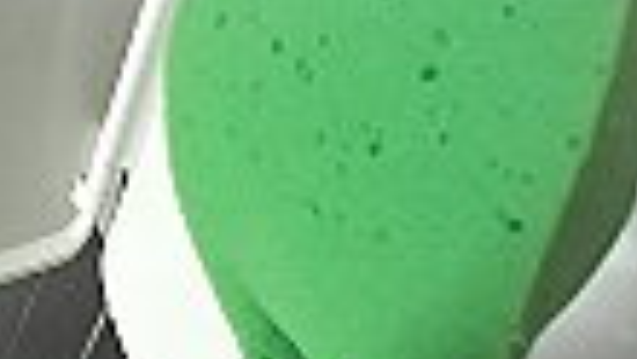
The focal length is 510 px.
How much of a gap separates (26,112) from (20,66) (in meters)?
0.029

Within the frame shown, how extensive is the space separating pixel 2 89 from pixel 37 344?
0.747 metres

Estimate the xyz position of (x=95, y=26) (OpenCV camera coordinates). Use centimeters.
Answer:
(-13.4, -9.2, 29.0)

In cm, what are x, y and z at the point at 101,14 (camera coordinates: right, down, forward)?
(-12.9, -9.8, 28.9)

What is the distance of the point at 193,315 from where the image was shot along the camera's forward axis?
303 millimetres

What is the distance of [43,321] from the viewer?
2.767 feet

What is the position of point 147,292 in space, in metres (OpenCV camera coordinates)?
(-0.110, 0.073, 0.320)

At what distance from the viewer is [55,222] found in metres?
0.335

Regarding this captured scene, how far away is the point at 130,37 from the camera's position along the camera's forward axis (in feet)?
0.994

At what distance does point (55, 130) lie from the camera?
1.005 feet

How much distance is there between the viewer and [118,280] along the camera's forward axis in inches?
13.10

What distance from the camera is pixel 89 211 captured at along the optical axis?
33.2 cm

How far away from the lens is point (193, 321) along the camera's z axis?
0.302 m

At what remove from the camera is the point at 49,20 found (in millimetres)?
275
